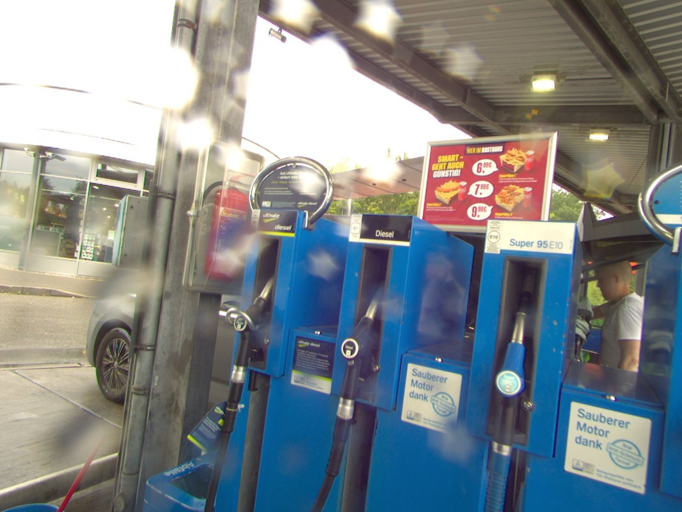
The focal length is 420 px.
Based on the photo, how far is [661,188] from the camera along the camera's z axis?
23.4ft

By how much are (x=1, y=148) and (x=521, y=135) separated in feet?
55.9

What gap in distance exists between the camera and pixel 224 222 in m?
1.85

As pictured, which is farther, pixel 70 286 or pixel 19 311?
pixel 70 286

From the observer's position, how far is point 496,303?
2.09 metres

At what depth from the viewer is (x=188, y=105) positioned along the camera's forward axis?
2068 millimetres

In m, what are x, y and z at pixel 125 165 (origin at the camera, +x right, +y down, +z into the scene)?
(-6.84, -2.76, 13.66)

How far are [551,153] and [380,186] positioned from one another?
545 inches

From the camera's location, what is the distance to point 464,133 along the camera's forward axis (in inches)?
54.9

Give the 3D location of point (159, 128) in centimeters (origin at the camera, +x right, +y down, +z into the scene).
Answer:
(-93, -63, 219)

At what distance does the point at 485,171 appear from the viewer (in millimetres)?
1310

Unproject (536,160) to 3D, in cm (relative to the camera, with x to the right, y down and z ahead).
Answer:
(56, -26, 119)

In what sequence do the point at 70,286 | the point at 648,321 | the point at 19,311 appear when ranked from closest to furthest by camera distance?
the point at 648,321 → the point at 19,311 → the point at 70,286

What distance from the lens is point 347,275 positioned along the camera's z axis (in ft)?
5.25

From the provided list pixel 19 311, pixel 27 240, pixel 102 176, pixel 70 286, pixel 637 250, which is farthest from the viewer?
pixel 102 176

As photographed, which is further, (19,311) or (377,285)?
(19,311)

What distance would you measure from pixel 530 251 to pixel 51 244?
16.0 meters

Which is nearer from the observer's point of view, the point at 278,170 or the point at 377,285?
the point at 278,170

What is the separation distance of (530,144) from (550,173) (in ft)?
0.34

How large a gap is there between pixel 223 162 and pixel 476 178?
1140 millimetres

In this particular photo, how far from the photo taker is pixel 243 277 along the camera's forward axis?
1.87 meters

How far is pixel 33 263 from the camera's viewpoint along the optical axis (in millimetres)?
13181

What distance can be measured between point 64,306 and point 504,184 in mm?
9676
